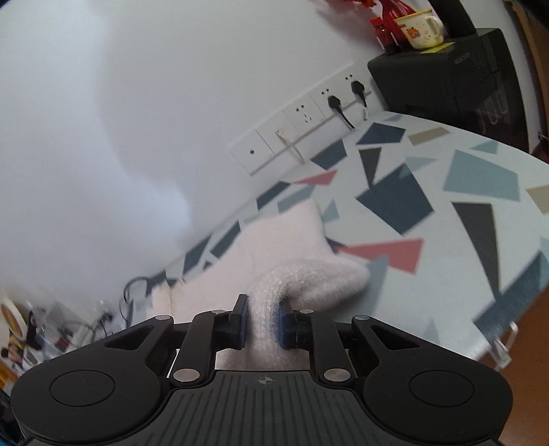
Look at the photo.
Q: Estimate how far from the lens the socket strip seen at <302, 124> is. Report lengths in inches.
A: Around 24.3 in
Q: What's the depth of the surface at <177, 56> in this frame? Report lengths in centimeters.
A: Around 49.8 cm
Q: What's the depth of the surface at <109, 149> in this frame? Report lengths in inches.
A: Around 23.0 in
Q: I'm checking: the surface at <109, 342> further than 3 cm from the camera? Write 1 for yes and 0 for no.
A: 1
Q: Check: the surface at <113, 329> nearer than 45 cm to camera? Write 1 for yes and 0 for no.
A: 0
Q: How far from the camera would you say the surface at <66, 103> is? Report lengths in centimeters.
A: Around 49.1 cm
